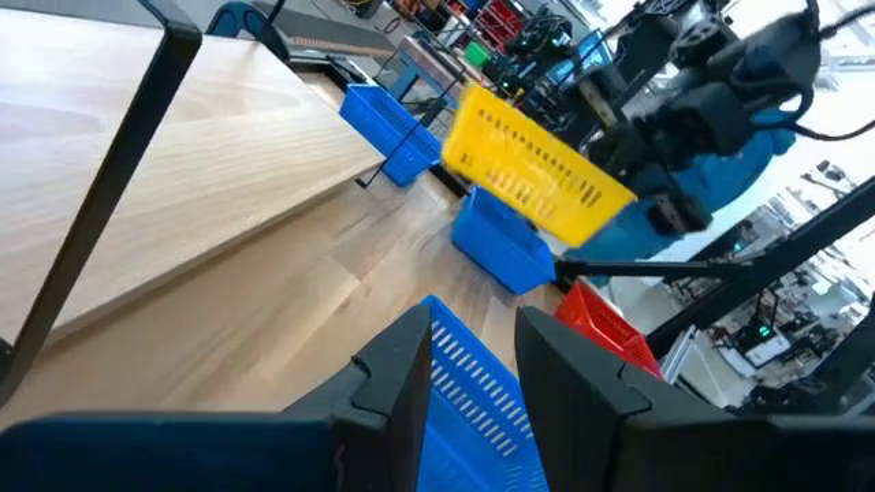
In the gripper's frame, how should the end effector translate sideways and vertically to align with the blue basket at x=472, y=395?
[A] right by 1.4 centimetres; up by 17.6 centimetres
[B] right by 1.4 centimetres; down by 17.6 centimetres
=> B
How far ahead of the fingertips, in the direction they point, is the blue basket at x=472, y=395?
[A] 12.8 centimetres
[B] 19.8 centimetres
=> B
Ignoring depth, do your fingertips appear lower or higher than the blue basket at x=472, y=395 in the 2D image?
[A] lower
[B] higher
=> B
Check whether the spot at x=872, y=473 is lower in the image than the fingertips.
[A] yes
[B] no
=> A
